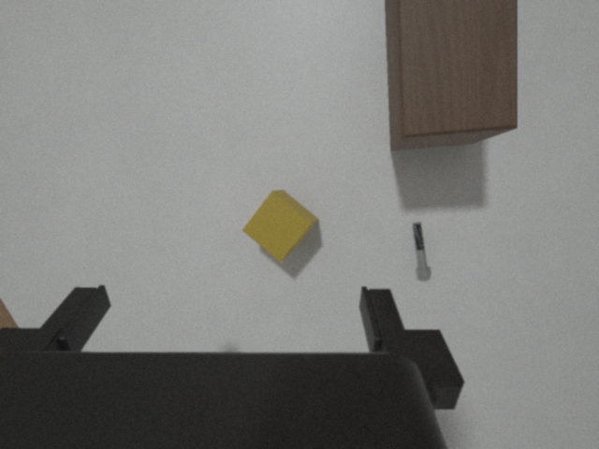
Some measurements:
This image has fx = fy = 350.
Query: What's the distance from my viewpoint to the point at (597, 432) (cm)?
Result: Approx. 23.0 centimeters
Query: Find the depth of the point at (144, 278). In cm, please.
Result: Approx. 27.6 centimeters
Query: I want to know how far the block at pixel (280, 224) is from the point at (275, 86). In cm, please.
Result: Approx. 9.8 centimeters
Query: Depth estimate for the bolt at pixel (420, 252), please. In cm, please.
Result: Approx. 23.0 centimeters
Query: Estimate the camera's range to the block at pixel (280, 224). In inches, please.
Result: Approx. 8.6 inches
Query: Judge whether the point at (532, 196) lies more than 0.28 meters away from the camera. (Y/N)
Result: N
